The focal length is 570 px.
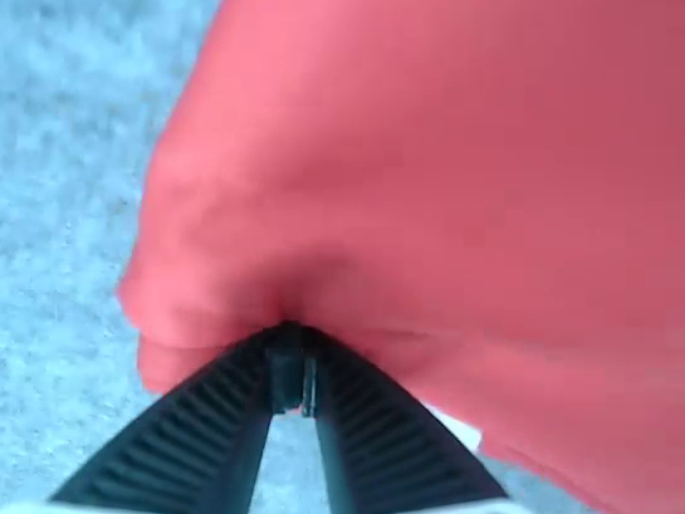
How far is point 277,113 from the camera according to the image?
4.16 inches

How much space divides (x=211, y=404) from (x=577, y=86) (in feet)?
0.287

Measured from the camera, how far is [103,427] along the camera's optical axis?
0.512 feet

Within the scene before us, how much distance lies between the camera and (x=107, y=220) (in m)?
0.119

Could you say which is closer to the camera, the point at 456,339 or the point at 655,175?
the point at 655,175

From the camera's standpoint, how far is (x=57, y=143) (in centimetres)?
11.0

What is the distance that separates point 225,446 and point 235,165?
52mm

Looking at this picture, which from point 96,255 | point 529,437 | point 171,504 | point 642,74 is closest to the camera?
point 171,504

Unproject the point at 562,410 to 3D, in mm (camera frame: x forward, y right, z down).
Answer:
(146, 56, 39)

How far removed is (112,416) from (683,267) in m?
0.145

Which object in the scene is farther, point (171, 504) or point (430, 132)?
point (430, 132)

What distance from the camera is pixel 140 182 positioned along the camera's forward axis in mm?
115

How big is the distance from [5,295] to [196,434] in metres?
0.067

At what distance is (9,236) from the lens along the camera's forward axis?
12.2 cm

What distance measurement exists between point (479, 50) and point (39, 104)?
81 mm

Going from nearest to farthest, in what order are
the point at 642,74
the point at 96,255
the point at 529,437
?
the point at 642,74 < the point at 96,255 < the point at 529,437

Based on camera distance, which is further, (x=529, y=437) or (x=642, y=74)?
(x=529, y=437)

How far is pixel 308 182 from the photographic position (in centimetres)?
11.1

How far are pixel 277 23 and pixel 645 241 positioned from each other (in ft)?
0.284

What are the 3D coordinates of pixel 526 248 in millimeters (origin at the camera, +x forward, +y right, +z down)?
(121, 39, -2)

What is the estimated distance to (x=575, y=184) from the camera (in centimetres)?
11.3

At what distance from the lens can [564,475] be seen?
16.2 centimetres

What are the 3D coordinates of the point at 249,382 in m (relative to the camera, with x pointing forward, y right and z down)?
(0.111, -0.018, 0.025)
